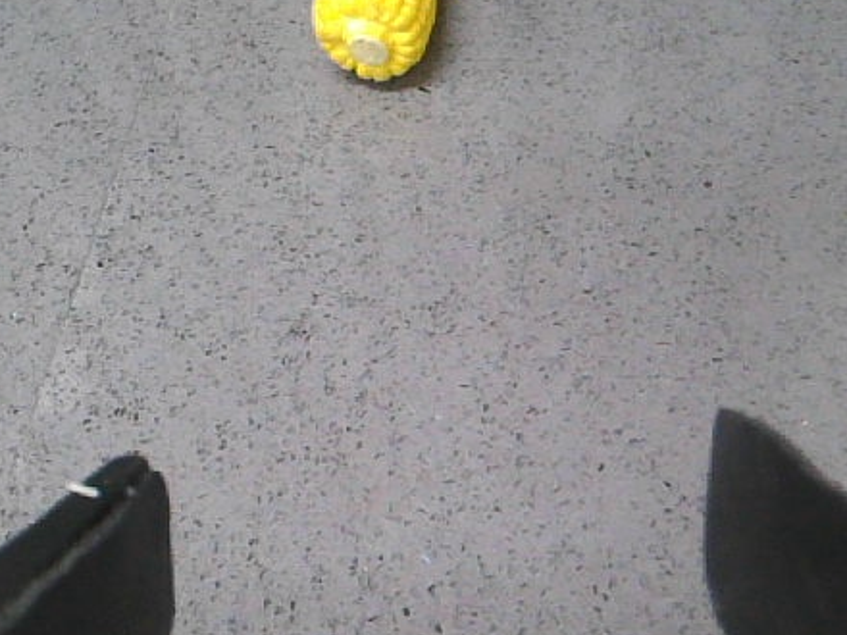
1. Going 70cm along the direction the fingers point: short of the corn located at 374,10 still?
No.
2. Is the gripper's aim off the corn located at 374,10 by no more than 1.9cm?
No.
